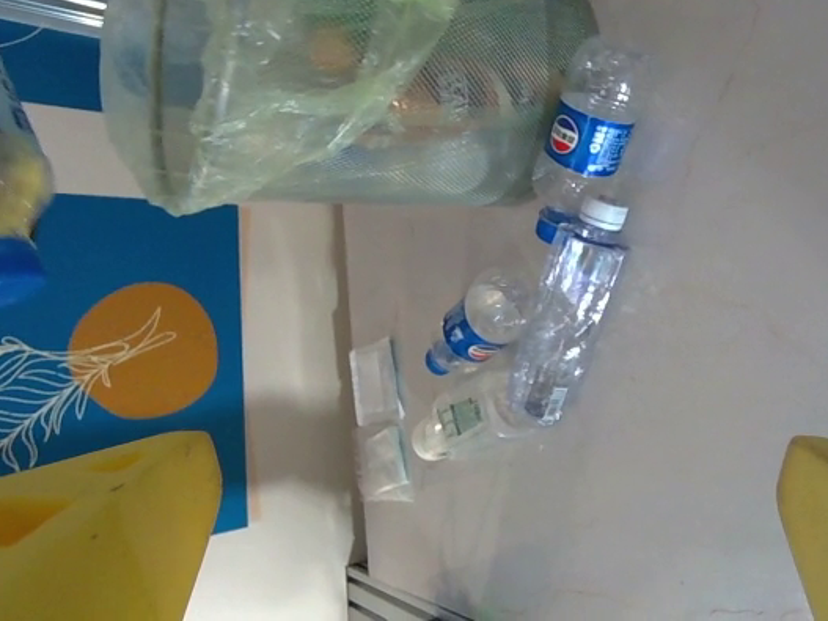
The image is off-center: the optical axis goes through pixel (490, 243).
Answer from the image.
Query: What translation, in mm, carries the fingertip point onto the blue label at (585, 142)? Express it along the camera axes: x right, y down, z forward.
Result: (64, -104, 334)
Query: What would the coordinates of the stray bottle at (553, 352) be in the camera's reference frame (x right, y down, z forward), in mm?
Result: (46, 80, 452)
